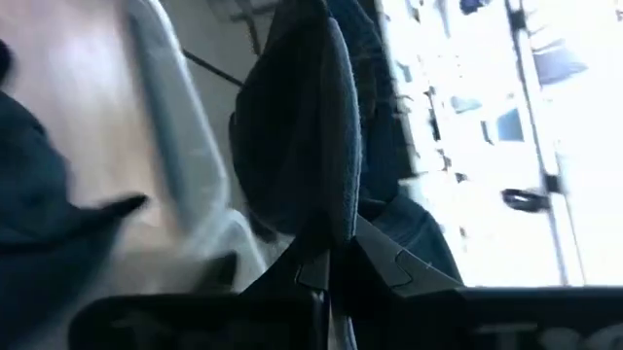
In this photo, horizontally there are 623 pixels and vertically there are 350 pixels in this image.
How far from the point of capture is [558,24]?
2.220 meters

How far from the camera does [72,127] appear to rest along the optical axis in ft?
1.031

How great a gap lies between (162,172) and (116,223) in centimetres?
21.5

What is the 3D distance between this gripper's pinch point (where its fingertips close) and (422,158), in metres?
3.845

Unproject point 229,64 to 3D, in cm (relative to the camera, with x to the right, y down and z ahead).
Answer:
(-74.7, -100.0, 291.1)

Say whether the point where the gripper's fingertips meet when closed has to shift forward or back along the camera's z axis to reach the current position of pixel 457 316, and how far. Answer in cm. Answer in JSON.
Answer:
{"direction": "back", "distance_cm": 7.1}

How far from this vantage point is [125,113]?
0.390 metres

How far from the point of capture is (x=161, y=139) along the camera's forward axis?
0.445 m

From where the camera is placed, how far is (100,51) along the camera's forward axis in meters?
0.374

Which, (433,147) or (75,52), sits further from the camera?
(433,147)

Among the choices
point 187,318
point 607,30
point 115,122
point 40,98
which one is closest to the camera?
point 187,318

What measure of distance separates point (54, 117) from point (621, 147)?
287.1cm

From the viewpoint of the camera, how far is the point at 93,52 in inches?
14.26

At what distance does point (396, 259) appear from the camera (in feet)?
0.229

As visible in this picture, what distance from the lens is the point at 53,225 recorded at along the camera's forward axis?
21.4 cm

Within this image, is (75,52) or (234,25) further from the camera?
(234,25)

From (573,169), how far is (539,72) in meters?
0.748

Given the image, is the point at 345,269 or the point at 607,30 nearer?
the point at 345,269

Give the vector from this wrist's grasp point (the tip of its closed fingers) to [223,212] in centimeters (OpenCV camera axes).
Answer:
(-9.1, 1.8, 18.3)

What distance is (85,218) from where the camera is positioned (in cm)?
22.6

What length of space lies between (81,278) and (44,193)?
97mm

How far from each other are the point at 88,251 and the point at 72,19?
0.926 ft

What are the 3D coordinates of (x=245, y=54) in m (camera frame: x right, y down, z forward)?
(-0.689, -1.264, 3.375)

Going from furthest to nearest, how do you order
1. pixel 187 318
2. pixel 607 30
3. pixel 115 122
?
pixel 607 30 > pixel 115 122 > pixel 187 318

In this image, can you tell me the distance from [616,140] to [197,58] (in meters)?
2.899

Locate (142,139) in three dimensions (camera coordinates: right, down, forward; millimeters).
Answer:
(-218, -44, 410)

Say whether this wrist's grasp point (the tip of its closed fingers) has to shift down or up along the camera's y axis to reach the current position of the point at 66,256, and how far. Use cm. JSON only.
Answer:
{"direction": "down", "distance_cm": 3.4}
